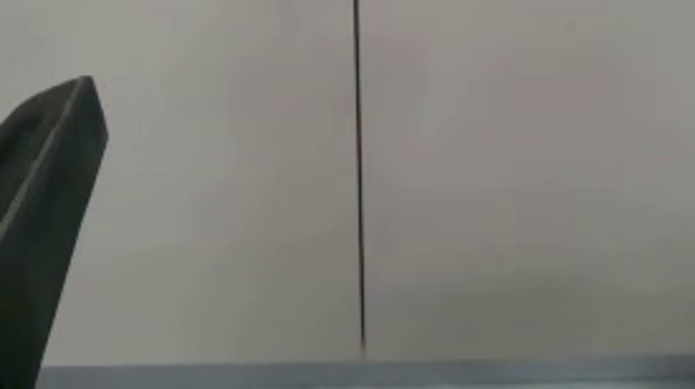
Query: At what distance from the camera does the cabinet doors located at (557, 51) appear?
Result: 48.9 centimeters
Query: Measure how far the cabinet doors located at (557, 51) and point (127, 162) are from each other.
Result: 28.0 centimeters
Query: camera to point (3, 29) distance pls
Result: 47.2 centimeters
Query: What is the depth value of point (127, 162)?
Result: 54.0 centimeters
